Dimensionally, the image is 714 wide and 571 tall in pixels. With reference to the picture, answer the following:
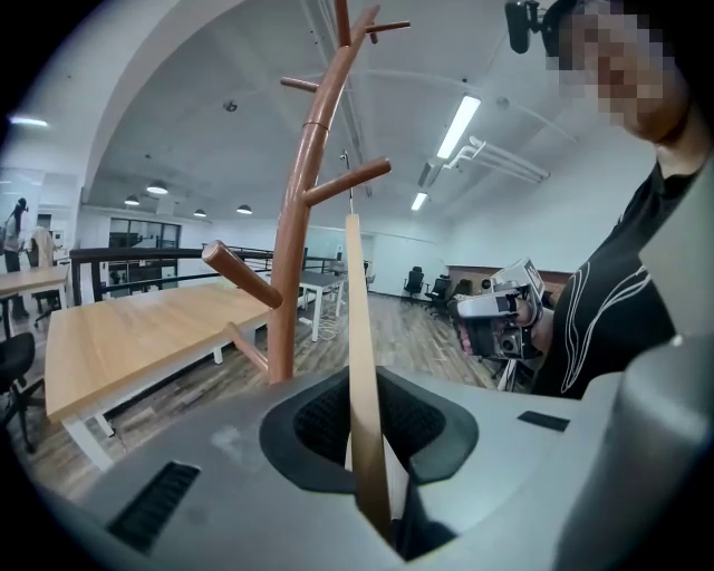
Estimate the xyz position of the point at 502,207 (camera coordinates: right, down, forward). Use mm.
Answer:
(2715, -1466, 2459)

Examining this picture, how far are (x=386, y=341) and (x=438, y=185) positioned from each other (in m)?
3.719

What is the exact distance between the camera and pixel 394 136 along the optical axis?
7.822 feet

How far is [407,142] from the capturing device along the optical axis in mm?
2467

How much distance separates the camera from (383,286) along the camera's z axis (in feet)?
19.214

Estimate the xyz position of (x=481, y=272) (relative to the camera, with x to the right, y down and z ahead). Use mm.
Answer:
(2747, -281, 3309)

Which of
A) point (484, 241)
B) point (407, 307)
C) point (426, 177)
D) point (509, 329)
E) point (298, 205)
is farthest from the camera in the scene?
point (407, 307)

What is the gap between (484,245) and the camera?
122.92 inches

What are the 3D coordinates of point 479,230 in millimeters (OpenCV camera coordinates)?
(2792, -1281, 3346)

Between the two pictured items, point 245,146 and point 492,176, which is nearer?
point 492,176

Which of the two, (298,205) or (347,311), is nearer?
(298,205)

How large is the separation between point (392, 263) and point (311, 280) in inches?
156.62

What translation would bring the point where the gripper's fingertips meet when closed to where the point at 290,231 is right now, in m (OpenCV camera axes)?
(-0.078, -0.109, 0.051)

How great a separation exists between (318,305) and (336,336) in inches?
23.86

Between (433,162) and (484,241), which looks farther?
(484,241)

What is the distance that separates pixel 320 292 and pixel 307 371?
897 millimetres

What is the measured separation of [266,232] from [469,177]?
607.5cm

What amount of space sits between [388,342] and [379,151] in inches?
143.00

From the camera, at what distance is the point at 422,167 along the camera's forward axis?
3175mm

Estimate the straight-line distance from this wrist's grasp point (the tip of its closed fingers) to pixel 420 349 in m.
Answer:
2.460

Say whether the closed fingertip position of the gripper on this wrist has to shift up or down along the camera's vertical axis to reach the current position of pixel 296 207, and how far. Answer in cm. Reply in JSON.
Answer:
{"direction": "up", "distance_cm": 13.2}

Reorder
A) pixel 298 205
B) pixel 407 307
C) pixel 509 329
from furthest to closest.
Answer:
pixel 407 307, pixel 509 329, pixel 298 205

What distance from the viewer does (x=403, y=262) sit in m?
5.655

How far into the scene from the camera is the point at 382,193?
505.4 cm

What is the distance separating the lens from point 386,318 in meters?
3.449

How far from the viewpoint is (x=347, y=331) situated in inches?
100.15

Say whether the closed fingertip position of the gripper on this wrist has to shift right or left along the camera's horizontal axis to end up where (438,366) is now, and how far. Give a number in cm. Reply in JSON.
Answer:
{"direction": "right", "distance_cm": 96.8}
